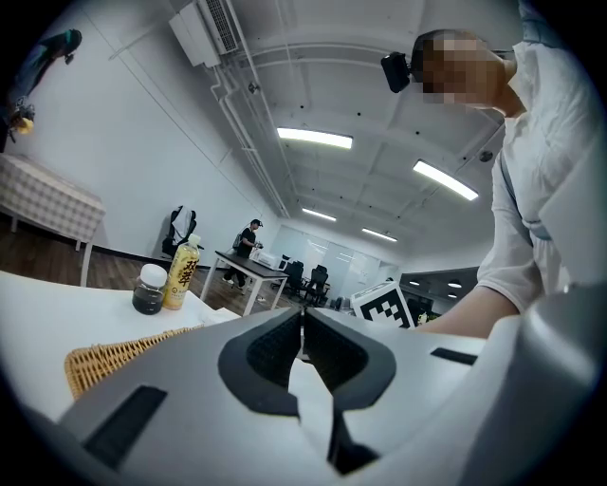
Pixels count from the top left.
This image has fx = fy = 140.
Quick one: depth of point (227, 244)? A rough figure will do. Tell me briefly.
Around 3.6 m.

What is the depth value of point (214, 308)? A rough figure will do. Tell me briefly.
Roughly 1.7 m from the viewpoint.

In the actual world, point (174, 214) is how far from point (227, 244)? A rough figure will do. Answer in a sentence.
That's roughly 1.8 m.

